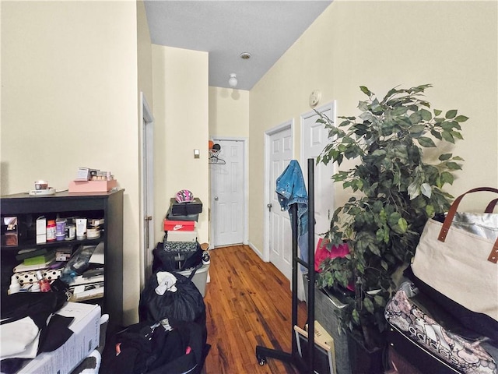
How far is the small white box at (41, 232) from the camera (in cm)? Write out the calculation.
Endpoints: (41, 216), (41, 244)
True span ≈ 14.4 cm
Apparent span = 244 - 216 = 28 px
Focal length ≈ 210 px
Distance from the camera = focal length · true span / apparent span = 210 · 14.4 / 28 = 108.0 cm
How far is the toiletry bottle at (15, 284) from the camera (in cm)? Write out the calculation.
Endpoints: (14, 274), (11, 294)
True span ≈ 10.8 cm
Apparent span = √((14 - 11)² + (294 - 274)²) = 20 px
Distance from the camera = focal length · true span / apparent span = 210 · 10.8 / 20 = 113.4 cm
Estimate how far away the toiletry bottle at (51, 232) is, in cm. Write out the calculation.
Endpoints: (51, 219), (51, 241)
True span ≈ 12.1 cm
Apparent span = 241 - 219 = 22 px
Distance from the camera = focal length · true span / apparent span = 210 · 12.1 / 22 = 115.5 cm
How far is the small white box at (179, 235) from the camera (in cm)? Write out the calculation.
Endpoints: (166, 236), (197, 235)
True span ≈ 32.7 cm
Apparent span = √((197 - 166)² + (236 - 235)²) = 31 px
Distance from the camera = focal length · true span / apparent span = 210 · 32.7 / 31 = 221.5 cm
